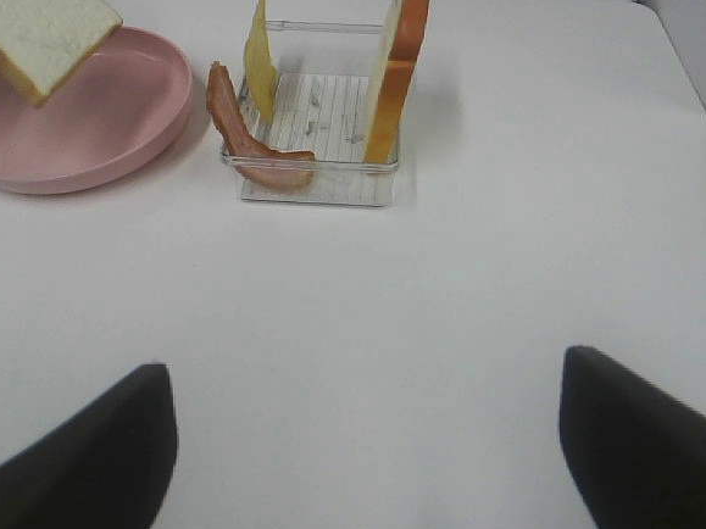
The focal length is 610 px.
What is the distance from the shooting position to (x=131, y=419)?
0.100 m

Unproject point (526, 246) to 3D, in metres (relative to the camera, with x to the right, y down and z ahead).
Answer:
(0.129, -0.013, 0.455)

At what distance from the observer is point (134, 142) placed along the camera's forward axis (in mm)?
516

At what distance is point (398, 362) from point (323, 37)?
32.3cm

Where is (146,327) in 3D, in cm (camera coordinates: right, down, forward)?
(-13.8, 4.2, 41.3)

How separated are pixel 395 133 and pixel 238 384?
0.216 meters

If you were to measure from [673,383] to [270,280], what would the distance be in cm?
27.2

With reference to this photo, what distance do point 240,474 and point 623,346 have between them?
25.5 centimetres

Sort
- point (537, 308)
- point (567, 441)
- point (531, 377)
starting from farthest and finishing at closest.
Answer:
point (537, 308)
point (531, 377)
point (567, 441)

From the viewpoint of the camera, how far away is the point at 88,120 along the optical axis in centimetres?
53.2

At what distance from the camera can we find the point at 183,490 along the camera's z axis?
1.142ft

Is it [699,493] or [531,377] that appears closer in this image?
[699,493]

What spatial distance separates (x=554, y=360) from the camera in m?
0.397

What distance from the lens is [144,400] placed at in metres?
0.105

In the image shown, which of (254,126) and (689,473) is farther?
(254,126)

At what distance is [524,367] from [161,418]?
31.8cm

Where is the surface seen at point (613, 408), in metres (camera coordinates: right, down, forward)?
(0.041, 0.023, 0.098)

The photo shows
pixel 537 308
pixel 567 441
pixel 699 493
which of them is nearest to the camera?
pixel 699 493

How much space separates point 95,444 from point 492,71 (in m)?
0.570

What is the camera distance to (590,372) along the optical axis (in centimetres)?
10.5

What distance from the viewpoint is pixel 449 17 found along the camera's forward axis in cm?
64.5

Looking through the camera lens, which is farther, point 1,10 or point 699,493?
point 1,10

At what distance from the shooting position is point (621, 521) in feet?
0.326
